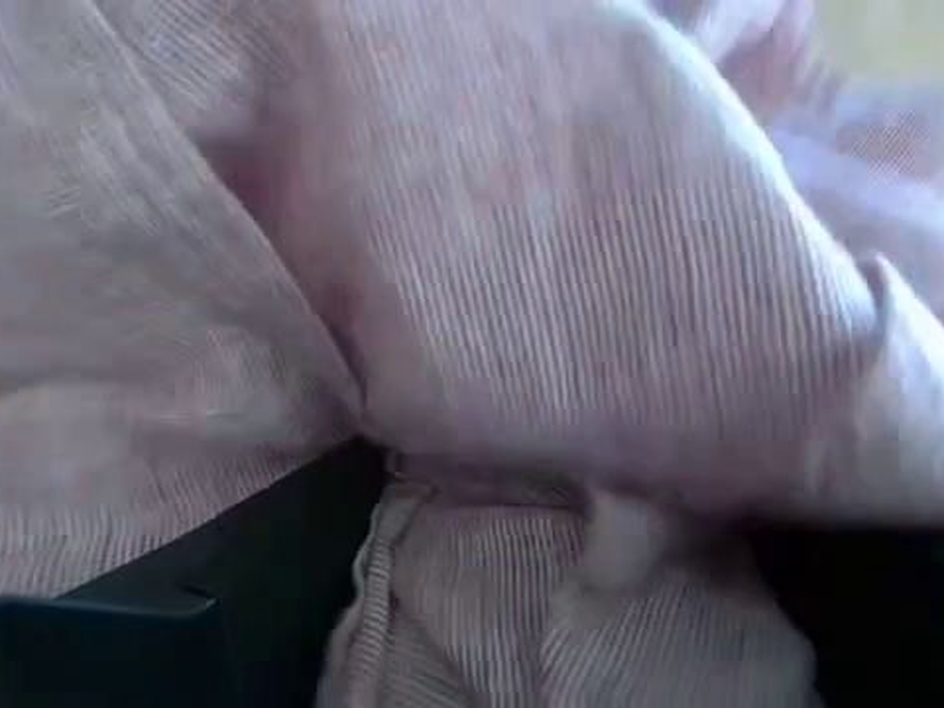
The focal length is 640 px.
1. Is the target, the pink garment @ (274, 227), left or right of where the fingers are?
left
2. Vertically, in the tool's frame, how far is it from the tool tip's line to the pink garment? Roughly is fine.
I'd say 40 millimeters up.
